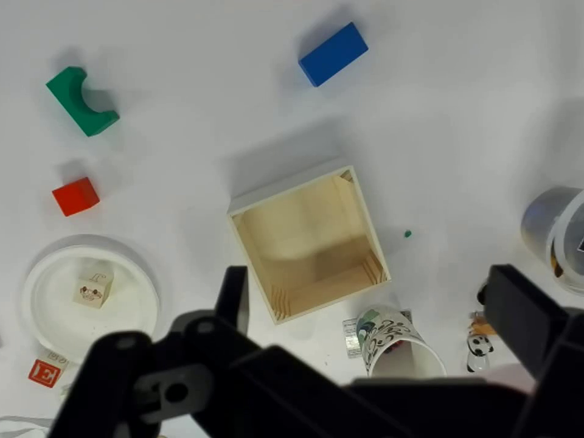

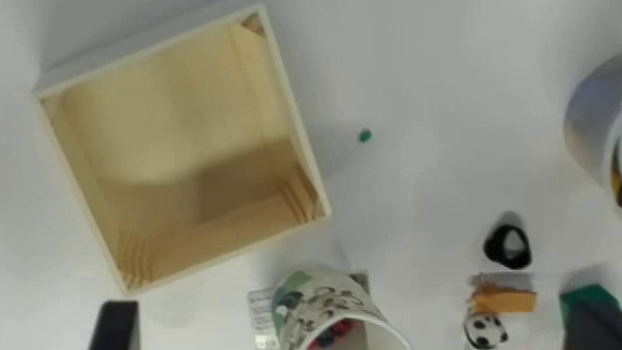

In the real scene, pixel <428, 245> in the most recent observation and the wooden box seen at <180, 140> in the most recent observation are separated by 188 mm, point to point.
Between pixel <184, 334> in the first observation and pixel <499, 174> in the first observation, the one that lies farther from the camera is pixel <499, 174> in the first observation.
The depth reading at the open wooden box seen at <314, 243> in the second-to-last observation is 509 mm.
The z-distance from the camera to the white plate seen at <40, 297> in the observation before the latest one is 515 mm.
